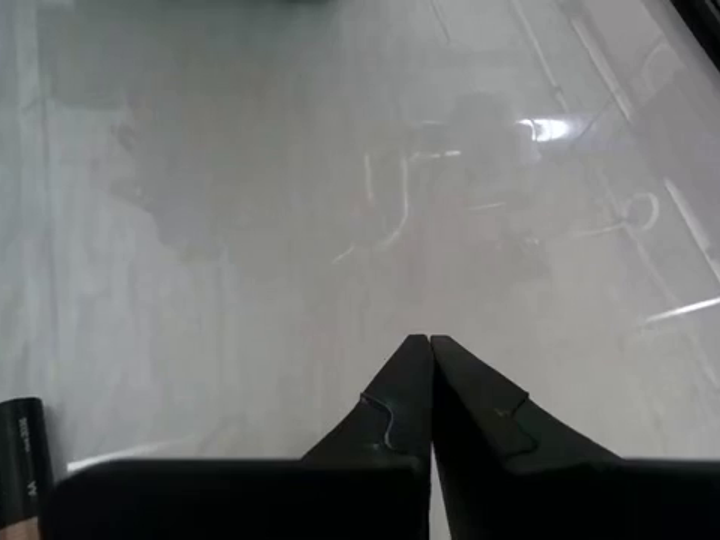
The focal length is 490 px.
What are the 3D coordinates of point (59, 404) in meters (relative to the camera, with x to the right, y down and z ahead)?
(-0.093, 0.041, 0.153)

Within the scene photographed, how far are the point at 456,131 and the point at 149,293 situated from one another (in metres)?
0.16

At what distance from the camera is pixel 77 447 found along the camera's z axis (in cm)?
14.9

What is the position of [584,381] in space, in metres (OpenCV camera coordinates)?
(0.093, 0.046, 0.198)

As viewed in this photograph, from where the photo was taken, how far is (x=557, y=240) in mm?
227

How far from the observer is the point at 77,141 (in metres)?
0.19

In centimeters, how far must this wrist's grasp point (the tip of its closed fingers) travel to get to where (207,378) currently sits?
8.9

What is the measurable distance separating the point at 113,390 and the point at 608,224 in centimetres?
22.8

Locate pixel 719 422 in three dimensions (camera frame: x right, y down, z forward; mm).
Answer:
(157, 66, 205)

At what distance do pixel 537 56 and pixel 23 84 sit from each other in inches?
10.24

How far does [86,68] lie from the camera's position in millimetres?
208

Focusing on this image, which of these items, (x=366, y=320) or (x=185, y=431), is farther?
(x=366, y=320)

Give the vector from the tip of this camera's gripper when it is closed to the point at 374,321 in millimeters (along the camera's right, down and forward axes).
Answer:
(-9, 1, 80)

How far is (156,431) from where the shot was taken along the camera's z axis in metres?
0.16

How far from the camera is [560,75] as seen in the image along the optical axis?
0.924 ft

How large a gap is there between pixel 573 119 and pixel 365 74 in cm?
12.0

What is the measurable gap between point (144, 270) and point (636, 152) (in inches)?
10.21

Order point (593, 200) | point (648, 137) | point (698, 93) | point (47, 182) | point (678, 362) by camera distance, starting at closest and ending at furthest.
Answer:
1. point (47, 182)
2. point (678, 362)
3. point (593, 200)
4. point (648, 137)
5. point (698, 93)

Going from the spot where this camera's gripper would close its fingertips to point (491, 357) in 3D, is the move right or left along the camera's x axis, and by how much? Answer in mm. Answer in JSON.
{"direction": "right", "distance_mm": 38}

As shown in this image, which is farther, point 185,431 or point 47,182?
point 47,182

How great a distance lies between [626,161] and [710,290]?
8.0 cm

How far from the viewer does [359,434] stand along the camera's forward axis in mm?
63

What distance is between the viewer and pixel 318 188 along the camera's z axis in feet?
0.69

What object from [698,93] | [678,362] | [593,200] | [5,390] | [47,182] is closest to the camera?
[5,390]

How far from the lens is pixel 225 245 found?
0.618 ft

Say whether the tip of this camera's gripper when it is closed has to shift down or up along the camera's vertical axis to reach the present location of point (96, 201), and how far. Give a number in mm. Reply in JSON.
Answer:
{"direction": "up", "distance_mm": 45}

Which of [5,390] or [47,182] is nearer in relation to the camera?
[5,390]
